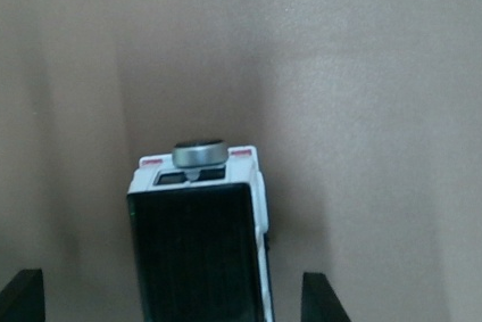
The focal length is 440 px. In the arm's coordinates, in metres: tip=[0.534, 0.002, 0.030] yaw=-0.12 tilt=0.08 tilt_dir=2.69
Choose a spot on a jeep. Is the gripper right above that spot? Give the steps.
Jeep: at (204, 286)
Where the gripper would land: (177, 283)
Gap right in the image ≈ 0.012 m
Gap up in the image ≈ 0.008 m
Image right, in the arm's axes = (cos(yaw), sin(yaw)) = (cos(-0.12), sin(-0.12)) = (0.993, -0.120)
Image up, in the arm's axes = (-sin(yaw), cos(yaw)) = (0.120, 0.993)
Move = gap right * image right + gap up * image up = 0.012 * (0.993, -0.120) + 0.008 * (0.120, 0.993) = (0.013, 0.007) m
Target = tip + move = (0.534, 0.002) + (0.013, 0.007) = (0.547, 0.009) m
Length of the move = sqrt(0.013^2 + 0.007^2) = 0.015 m
Lined up (within 0.02 m)? 0.015 < 0.02, so yes
